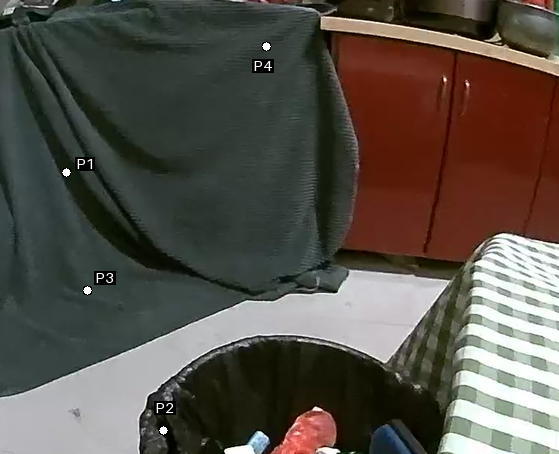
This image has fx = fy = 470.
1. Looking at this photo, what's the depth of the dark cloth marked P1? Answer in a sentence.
The range from the camera to the dark cloth marked P1 is 1.290 m.
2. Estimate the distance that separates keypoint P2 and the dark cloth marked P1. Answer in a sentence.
In the real scene, keypoint P2 and the dark cloth marked P1 are separated by 1.186 m, point to point.
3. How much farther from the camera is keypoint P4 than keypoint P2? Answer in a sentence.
The depth offset of keypoint P4 relative to keypoint P2 is 0.914 m.
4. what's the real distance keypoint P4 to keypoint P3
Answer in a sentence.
The distance separating keypoint P4 and keypoint P3 is roughly 0.857 m.
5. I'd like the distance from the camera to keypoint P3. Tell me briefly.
Measured from the camera, keypoint P3 is 1.273 m away.
